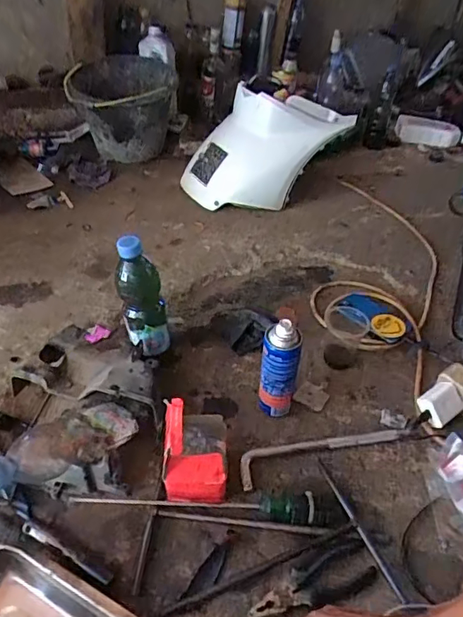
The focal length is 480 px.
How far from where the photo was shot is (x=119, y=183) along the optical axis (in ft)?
4.067

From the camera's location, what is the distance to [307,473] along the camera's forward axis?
680 millimetres

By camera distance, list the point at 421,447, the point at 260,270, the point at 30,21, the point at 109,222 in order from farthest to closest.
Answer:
the point at 30,21, the point at 109,222, the point at 260,270, the point at 421,447

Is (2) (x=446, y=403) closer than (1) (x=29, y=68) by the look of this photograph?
Yes

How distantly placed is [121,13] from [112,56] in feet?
0.340

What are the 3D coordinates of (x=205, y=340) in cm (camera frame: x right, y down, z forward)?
(-4.5, 5.6, 84.8)

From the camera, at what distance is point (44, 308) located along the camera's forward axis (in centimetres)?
89.2

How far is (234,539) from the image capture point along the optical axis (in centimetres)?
59.8

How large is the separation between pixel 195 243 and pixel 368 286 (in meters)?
0.372

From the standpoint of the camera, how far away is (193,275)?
37.97 inches

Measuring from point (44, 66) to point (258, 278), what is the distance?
916 millimetres

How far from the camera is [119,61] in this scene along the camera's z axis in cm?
127.5

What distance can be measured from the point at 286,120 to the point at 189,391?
2.050 feet

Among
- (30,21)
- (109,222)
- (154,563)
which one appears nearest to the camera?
(154,563)

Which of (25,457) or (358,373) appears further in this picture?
(358,373)

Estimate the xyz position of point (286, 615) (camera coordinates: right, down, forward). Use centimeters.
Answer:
(6.2, 34.3, 53.9)

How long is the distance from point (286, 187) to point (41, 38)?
77.3 centimetres

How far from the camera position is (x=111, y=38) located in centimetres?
124.6

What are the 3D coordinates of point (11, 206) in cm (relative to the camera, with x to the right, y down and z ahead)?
(-51.3, -23.8, 112.8)

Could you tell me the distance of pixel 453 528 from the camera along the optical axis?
2.020 feet

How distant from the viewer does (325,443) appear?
2.287 ft

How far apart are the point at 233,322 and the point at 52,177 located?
0.692m

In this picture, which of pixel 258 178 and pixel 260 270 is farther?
pixel 258 178
